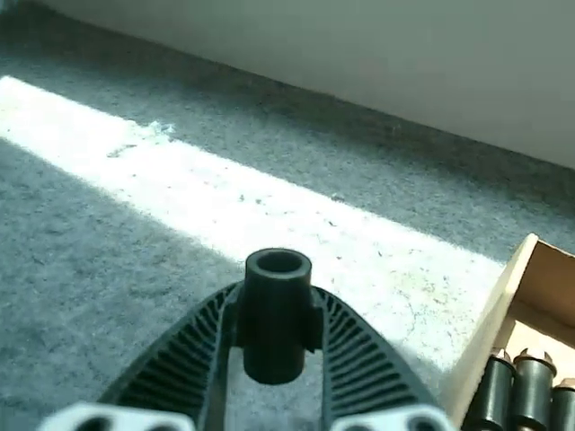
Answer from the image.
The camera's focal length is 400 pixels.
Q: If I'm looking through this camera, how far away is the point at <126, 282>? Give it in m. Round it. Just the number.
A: 0.24
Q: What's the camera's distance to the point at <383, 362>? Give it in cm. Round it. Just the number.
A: 9
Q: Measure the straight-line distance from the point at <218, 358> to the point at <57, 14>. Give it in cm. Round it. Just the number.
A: 68
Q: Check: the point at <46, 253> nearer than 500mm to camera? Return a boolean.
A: True
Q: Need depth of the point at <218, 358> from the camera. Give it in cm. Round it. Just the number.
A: 9
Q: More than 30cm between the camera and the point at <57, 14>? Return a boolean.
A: True
